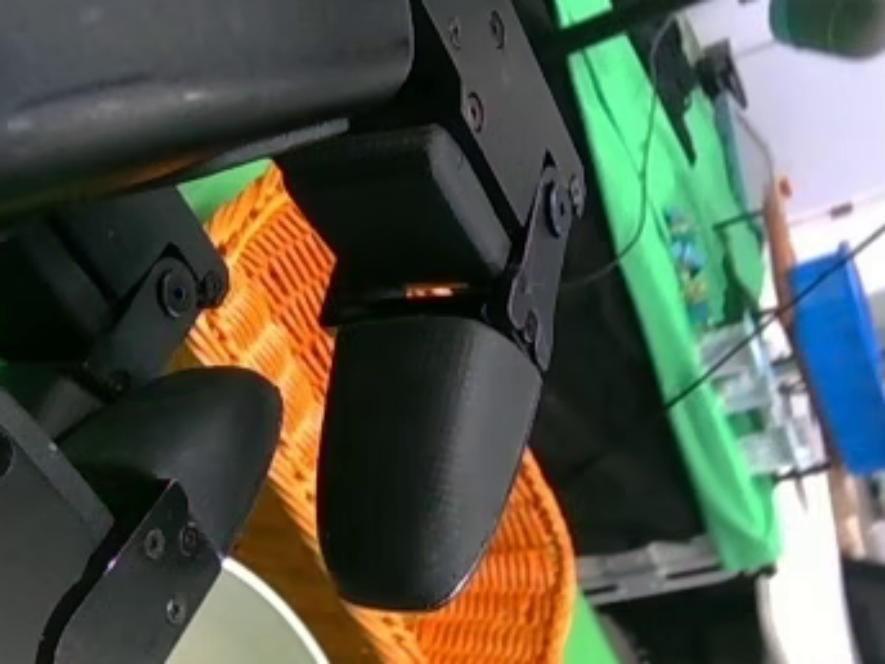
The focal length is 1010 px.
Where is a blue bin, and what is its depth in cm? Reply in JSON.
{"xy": [839, 346], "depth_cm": 114.8}
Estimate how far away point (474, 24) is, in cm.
12.0
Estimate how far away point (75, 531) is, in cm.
9.6
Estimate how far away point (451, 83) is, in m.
0.114
